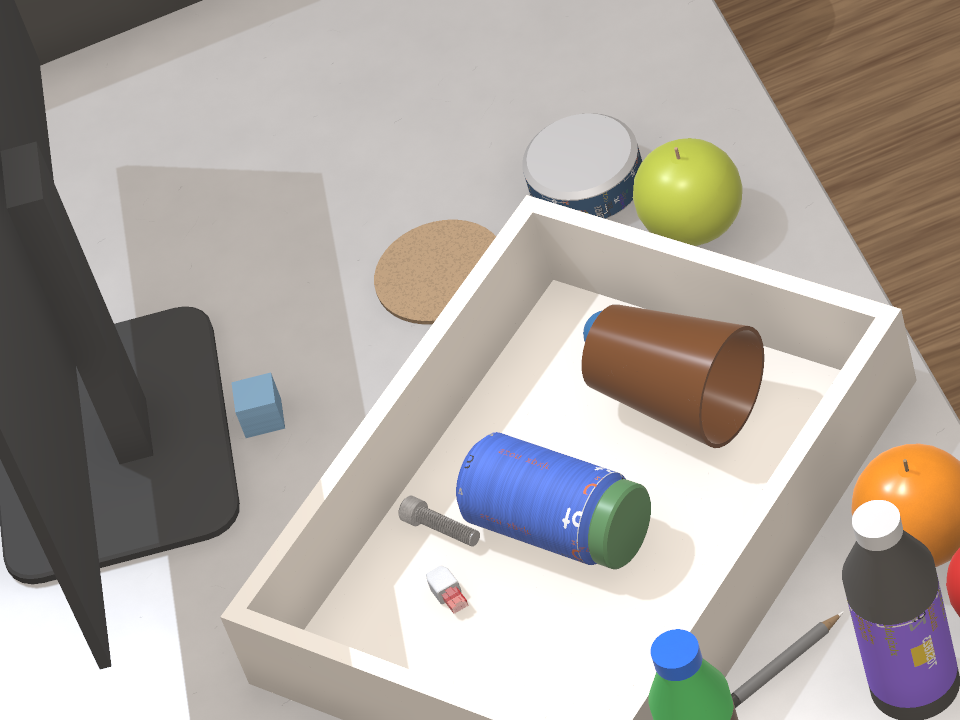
Input: Find the distance between the can at (584, 164) and the camera. Use feet. Use a full sentence.
Output: From where the picture was taken, the can at (584, 164) is about 10.1 ft away.
Input: How far is the cube at (258, 405) from me, looking through this camera, in feet? Use a full sentence.
Output: The distance between the lens and the cube at (258, 405) is 9.9 ft.
Input: How much distance separates the camera from the plug at (446, 588), in feet? Use a full sentence.
Output: From where the picture was taken, the plug at (446, 588) is about 9.4 ft away.
Input: Compute the norm of the vector from the cup at (677, 369) to the surface at (244, 403). Use feet. Use a full sentence.
Output: Measured in 3D, the distance from the cup at (677, 369) to the surface at (244, 403) is 1.1 ft.
Input: For this image, determine the depth of the cup at (677, 369). Use feet. Use a full sentence.
Output: The image puts the cup at (677, 369) at a depth of 9.4 ft.
Input: distance from camera to the surface at (45, 376), in feet? Use a full sentence.
Output: The surface at (45, 376) lies at roughly 9.2 ft from the camera.
Input: Let me know the depth of the surface at (515, 688). Use feet. Use a full sentence.
Output: The surface at (515, 688) is at a depth of 9.3 ft.
